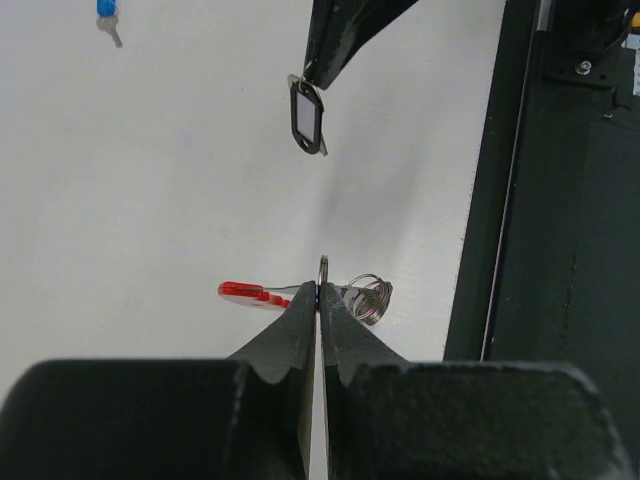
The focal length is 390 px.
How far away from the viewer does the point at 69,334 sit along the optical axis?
377 millimetres

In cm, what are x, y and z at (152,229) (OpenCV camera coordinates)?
(-17.2, -1.7, 39.6)

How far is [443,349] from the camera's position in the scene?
1.144 feet

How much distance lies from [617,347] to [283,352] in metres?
0.37

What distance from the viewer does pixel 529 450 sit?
3.0 cm

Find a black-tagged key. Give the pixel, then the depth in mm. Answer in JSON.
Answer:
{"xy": [307, 115], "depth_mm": 212}

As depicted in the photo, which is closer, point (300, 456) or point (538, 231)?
point (300, 456)

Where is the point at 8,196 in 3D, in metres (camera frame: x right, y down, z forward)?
(-0.338, -0.053, 0.418)

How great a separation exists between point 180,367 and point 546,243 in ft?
1.29

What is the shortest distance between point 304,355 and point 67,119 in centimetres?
48.1

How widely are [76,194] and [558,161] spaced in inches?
19.35

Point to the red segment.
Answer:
(245,292)

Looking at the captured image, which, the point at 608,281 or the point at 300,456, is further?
the point at 608,281

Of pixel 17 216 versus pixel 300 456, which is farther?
pixel 17 216

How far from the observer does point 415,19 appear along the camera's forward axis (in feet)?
1.41

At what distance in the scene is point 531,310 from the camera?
0.35m

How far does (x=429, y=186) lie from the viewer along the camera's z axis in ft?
1.26

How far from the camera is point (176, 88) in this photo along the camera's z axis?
43.4cm

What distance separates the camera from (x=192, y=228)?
1.291 ft
